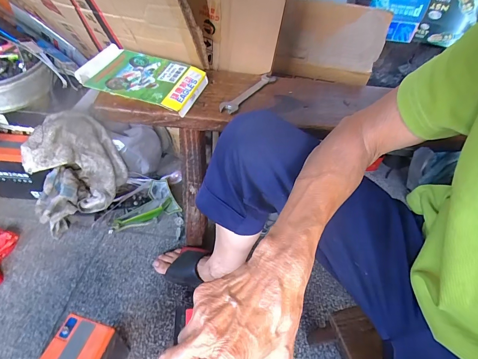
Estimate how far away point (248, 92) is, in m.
0.50
